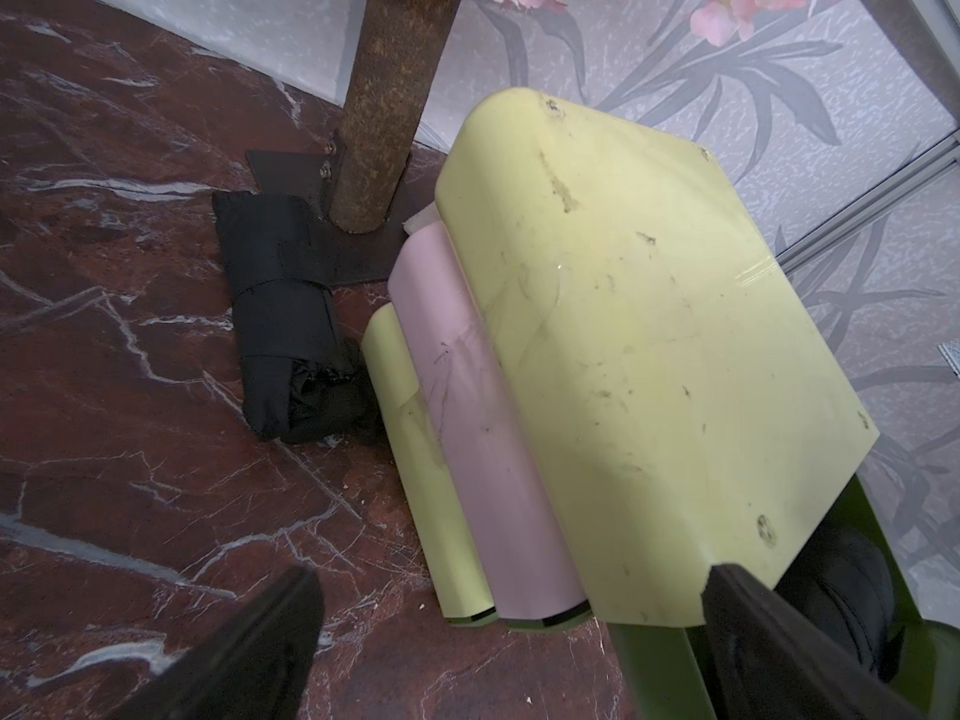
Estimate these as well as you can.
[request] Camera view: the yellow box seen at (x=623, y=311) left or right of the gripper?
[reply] Right, I think.
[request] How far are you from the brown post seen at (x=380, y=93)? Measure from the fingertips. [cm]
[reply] Approximately 29.8 cm.
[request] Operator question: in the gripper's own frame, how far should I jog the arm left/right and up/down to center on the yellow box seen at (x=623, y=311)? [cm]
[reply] Go 3.8 cm to the right and 3.9 cm up.
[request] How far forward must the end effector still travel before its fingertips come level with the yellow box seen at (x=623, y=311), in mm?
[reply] 67 mm from the fingertips.
